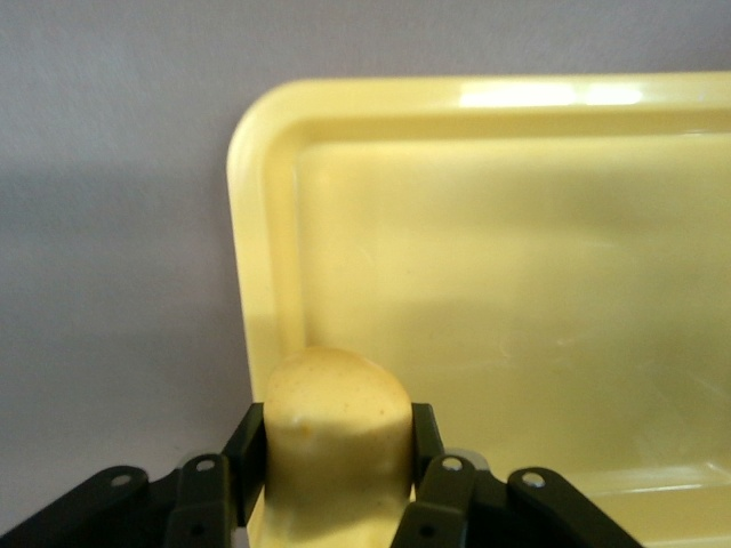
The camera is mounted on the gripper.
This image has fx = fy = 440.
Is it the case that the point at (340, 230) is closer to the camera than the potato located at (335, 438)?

No

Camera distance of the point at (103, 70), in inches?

Around 8 in.

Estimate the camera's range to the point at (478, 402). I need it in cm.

It's about 26 cm away.

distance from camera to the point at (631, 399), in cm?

About 27 cm from the camera.

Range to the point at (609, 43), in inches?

It's about 8 in away.

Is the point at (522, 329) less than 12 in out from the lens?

Yes

